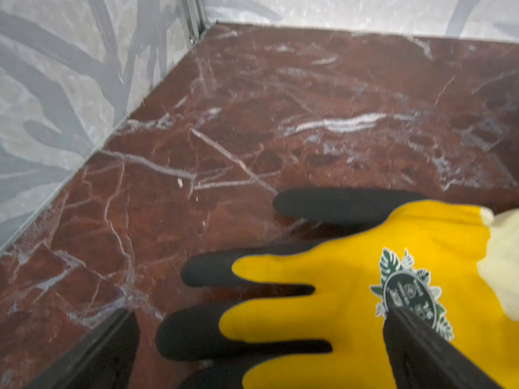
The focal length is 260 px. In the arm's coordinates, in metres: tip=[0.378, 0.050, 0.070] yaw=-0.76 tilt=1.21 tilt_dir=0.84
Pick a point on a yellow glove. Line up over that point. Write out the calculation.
Yellow glove: pixel (352, 305)
Going straight down, the gripper lands at: (264, 340)
Offset right in the picture ≈ 0.043 m
Offset up in the picture ≈ 0.014 m
Picture right, in the arm's axes = (cos(yaw), sin(yaw)) = (cos(-0.76), sin(-0.76)) = (0.725, -0.689)
Picture up, in the arm's axes = (-sin(yaw), cos(yaw)) = (0.689, 0.725)
Move = offset right × picture right + offset up × picture up = 0.043 × (0.725, -0.689) + 0.014 × (0.689, 0.725) = (0.041, -0.019) m
New position = tip + move = (0.378, 0.050) + (0.041, -0.019) = (0.419, 0.031) m
Distance to move = √(0.041² + (-0.019)²) = 0.045 m
Already lined up (within 0.02 m)? 0.045 ≥ 0.02, so no
